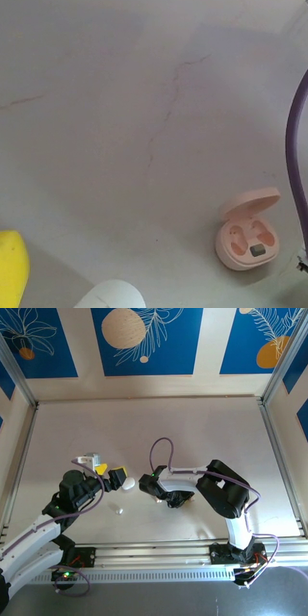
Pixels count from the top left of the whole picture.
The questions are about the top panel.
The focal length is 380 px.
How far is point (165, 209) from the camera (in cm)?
30.9
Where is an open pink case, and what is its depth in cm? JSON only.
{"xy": [248, 233], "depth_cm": 31.3}
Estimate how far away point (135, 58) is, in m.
0.417
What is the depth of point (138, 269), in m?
0.265
